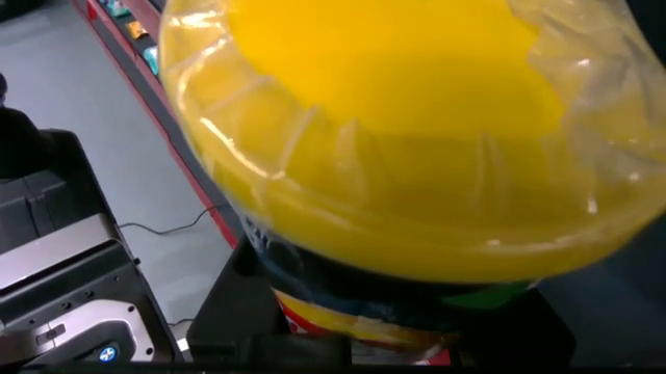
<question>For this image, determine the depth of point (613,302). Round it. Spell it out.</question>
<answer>twenty-seven centimetres</answer>
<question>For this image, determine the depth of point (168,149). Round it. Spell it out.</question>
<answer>one hundred forty-seven centimetres</answer>
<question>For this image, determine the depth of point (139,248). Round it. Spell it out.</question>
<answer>one hundred twenty-seven centimetres</answer>
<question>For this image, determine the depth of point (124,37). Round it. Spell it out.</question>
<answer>one hundred sixteen centimetres</answer>
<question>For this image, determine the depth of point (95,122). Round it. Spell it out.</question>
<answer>one hundred fifty-eight centimetres</answer>
